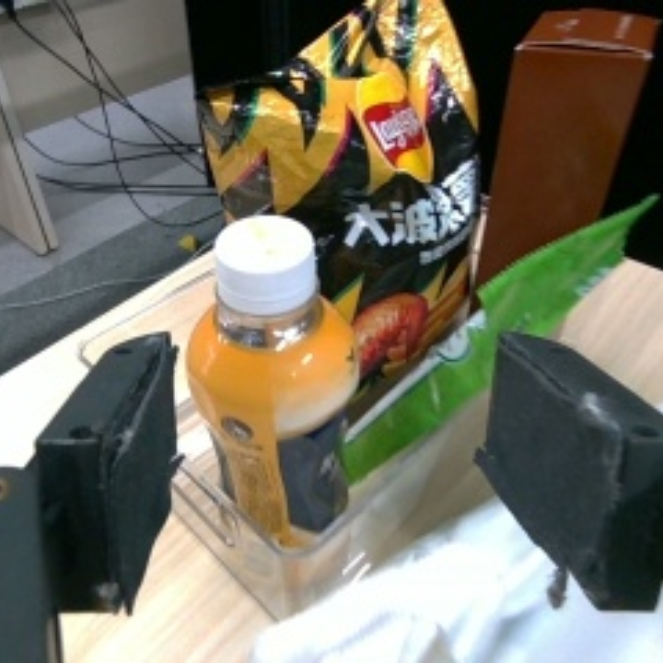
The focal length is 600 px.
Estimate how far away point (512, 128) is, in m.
0.27
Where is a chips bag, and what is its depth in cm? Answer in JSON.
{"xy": [338, 133], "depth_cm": 24.8}
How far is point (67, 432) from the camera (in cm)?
7.1
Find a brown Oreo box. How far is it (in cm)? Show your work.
Location: (587, 48)
Edges: (500, 134), (615, 163)
Size in pixels = √((615 − 500)² + (163 − 134)²) = 119 px
True size ≈ 4.9 cm
Depth = focal length × true size / size in pixels = 600 × 4.9 / 119 = 24.7 cm
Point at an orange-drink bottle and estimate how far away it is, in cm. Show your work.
Location: (269, 346)
Edges: (193, 393), (357, 369)
Size in pixels = √((357 − 193)² + (393 − 369)²) = 166 px
True size ≈ 5.5 cm
Depth = focal length × true size / size in pixels = 600 × 5.5 / 166 = 19.9 cm
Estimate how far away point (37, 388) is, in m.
0.38
